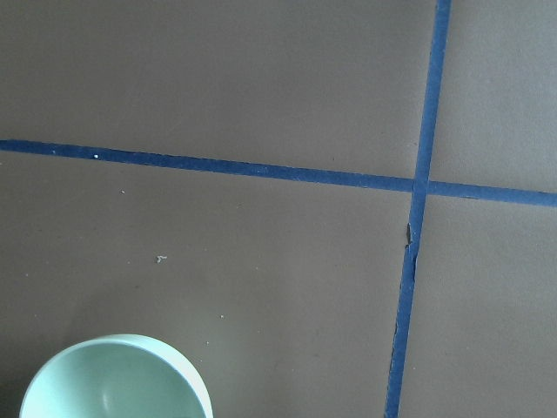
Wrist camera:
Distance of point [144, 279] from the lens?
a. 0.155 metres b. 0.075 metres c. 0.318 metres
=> c. 0.318 metres
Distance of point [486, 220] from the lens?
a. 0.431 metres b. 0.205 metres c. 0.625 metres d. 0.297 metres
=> d. 0.297 metres
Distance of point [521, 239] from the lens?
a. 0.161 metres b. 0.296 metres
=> b. 0.296 metres
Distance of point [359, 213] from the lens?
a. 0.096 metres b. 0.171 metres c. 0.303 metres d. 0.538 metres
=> c. 0.303 metres
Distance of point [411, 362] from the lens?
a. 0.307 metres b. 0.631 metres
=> a. 0.307 metres
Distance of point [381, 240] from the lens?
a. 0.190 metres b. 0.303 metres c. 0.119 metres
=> b. 0.303 metres
